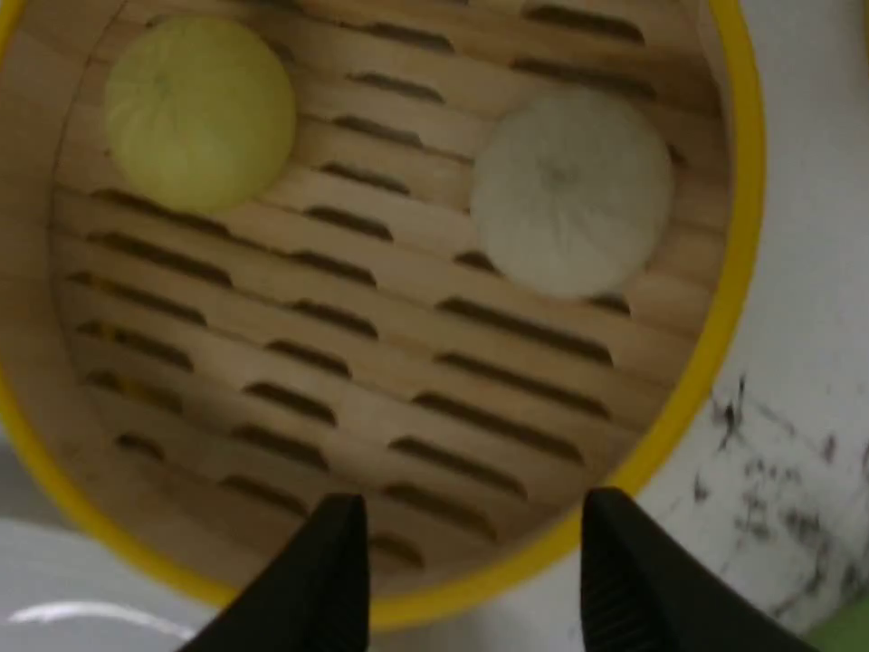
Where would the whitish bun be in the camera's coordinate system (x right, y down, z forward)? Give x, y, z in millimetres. [37, -40, 224]
